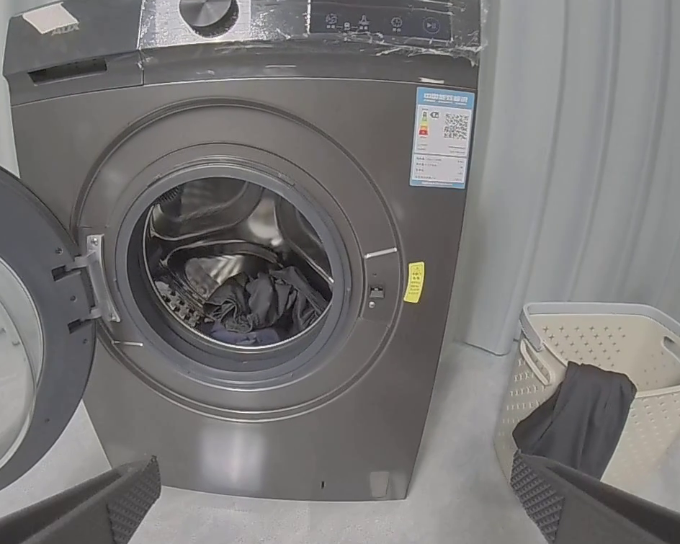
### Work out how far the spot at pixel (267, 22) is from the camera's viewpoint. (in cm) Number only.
34.5

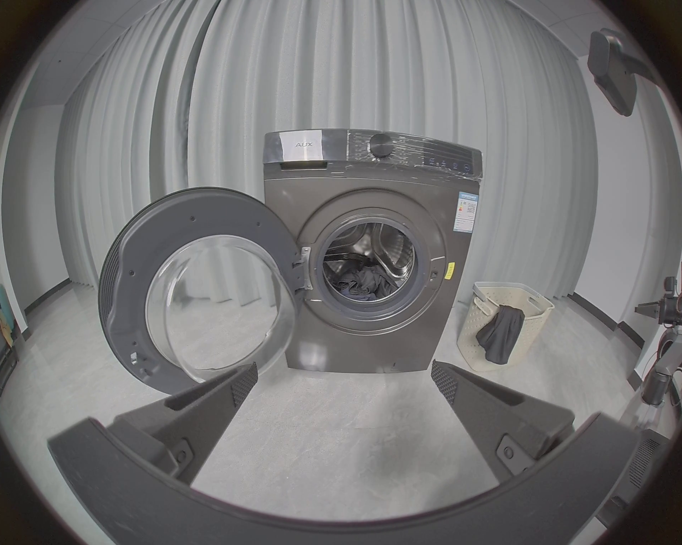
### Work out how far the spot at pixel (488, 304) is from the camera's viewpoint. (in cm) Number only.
61.5

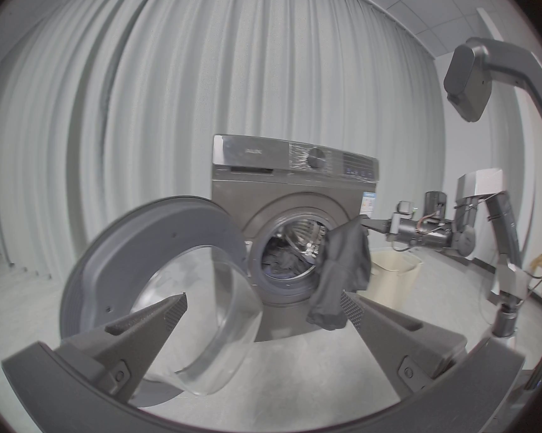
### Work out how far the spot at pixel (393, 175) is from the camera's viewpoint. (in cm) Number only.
123.4

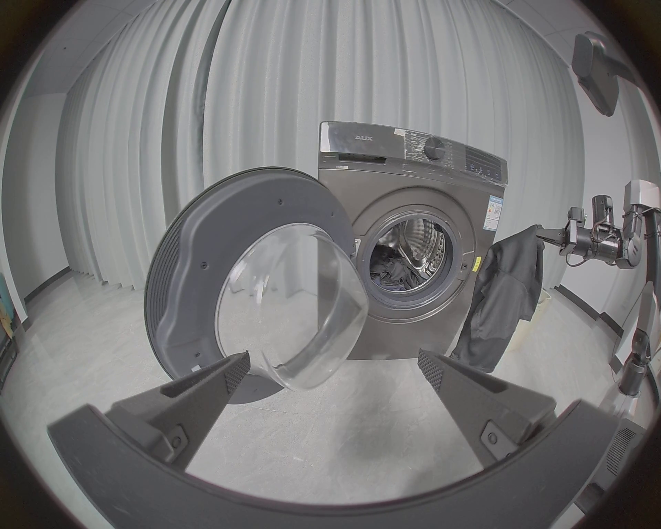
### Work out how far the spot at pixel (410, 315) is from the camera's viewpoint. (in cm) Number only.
59.9

